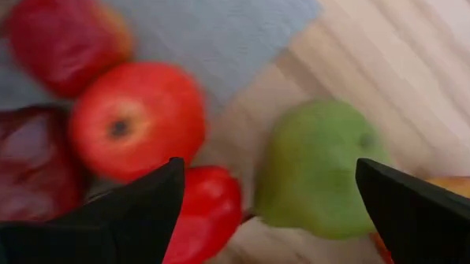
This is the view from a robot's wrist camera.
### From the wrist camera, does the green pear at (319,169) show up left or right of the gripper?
Right

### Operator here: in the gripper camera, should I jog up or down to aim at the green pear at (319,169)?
Down

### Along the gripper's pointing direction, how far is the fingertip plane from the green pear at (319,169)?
1.8 centimeters

